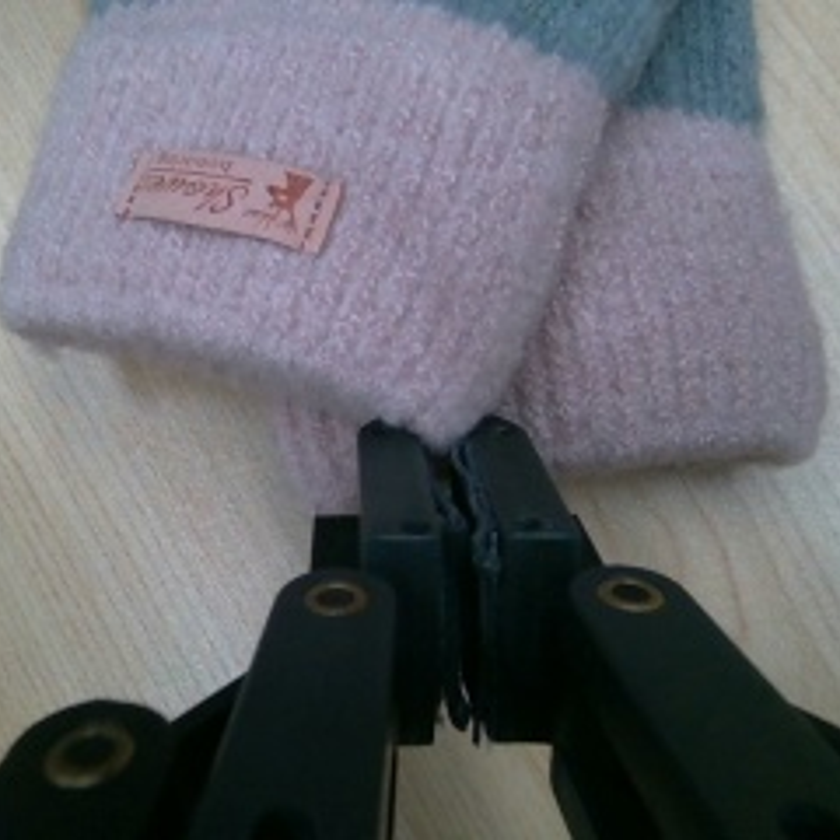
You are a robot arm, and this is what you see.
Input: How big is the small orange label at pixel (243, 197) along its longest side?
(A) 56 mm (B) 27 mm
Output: B
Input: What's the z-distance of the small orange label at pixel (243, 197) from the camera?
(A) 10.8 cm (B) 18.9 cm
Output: A
